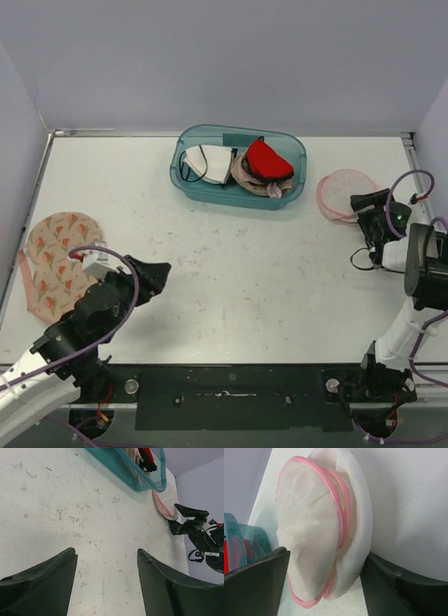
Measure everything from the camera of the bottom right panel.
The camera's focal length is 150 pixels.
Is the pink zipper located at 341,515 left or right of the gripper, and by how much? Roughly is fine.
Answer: 15 mm to the right
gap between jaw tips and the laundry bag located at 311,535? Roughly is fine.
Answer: 22 mm
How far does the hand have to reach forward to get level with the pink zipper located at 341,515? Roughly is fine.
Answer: 6 mm
